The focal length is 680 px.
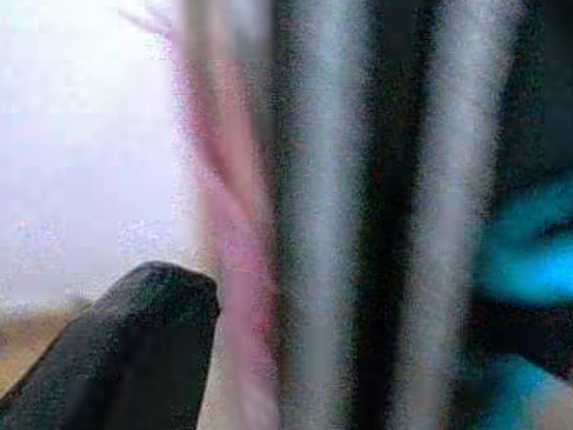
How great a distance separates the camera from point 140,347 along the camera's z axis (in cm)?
7.6

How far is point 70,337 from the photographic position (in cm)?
7.8

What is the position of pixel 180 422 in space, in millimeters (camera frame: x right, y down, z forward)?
(-14, 28, 92)

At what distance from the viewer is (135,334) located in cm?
7.7

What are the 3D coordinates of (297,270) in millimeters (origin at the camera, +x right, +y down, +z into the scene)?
(3, 15, 182)

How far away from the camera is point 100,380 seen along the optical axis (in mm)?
70

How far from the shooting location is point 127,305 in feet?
0.274

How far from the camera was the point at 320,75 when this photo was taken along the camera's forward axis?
0.152 m

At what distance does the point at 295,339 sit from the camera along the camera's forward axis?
0.196 metres

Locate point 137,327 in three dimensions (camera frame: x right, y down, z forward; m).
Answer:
(-0.016, 0.013, 0.078)

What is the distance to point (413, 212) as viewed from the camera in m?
0.173

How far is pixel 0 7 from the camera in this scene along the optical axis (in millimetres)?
944
